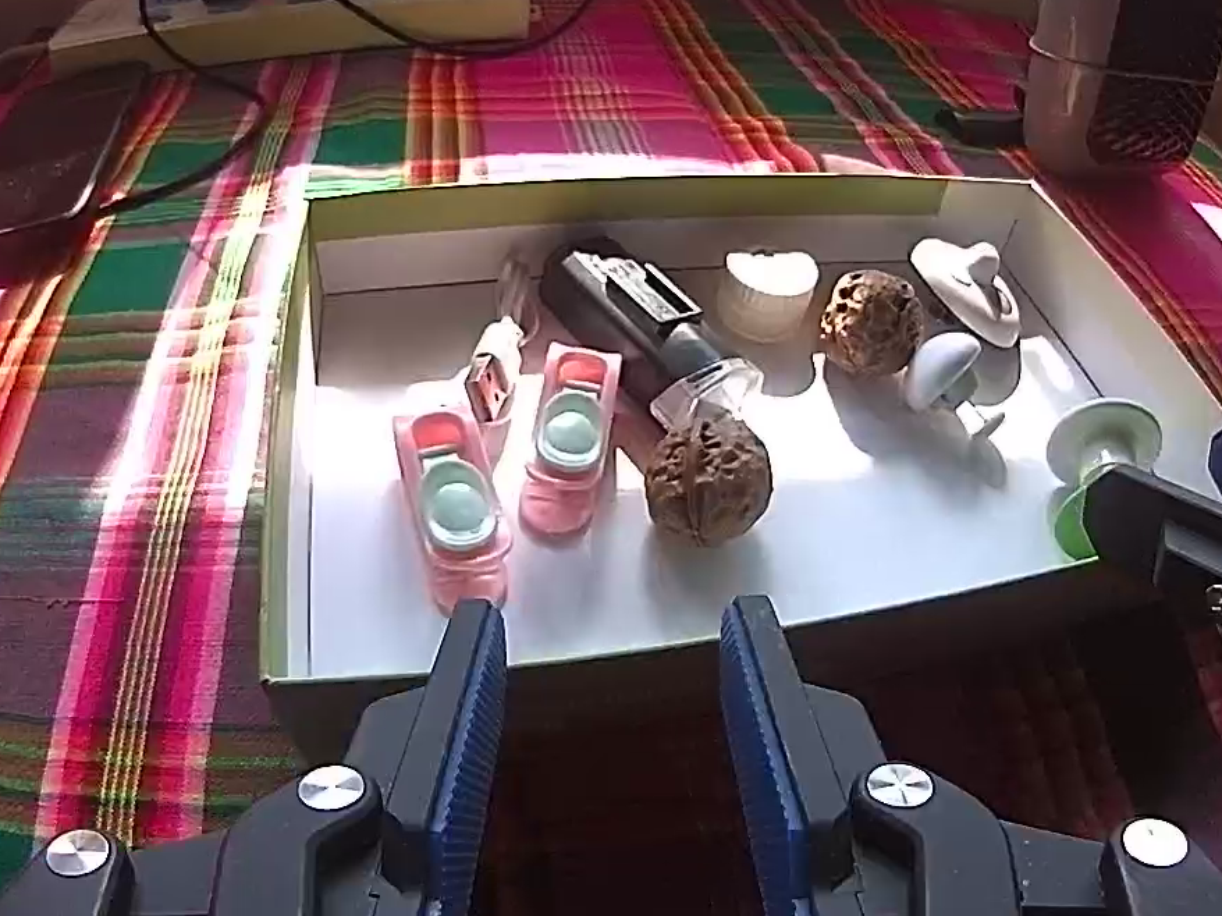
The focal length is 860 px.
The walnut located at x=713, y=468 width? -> 1.1 inches.
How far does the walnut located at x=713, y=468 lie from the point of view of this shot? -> 7.2 inches.
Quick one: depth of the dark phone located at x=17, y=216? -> 9.9 inches.
